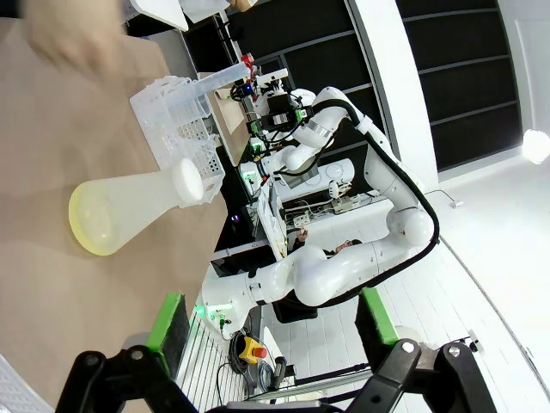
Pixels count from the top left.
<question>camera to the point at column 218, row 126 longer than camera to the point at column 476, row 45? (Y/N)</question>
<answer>N</answer>
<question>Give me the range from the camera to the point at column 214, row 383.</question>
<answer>It's roughly 0.81m from the lens.</answer>
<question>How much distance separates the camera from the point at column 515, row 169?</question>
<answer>Depth: 3.99m.</answer>
